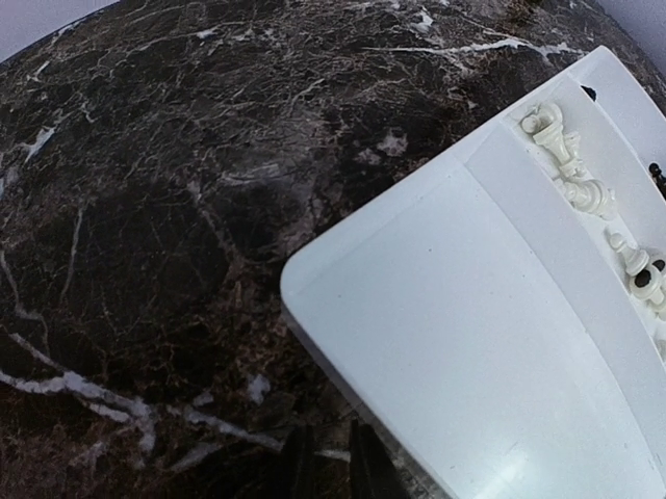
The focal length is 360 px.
As for the point at x=481, y=309 and the point at x=432, y=480, the farther away is the point at x=481, y=309.
Straight-line distance, the point at x=57, y=415 to the point at x=287, y=313: 9.2 cm.
Along the optical axis, the point at x=594, y=419 is offset behind the point at x=57, y=415 by 2.6 cm.
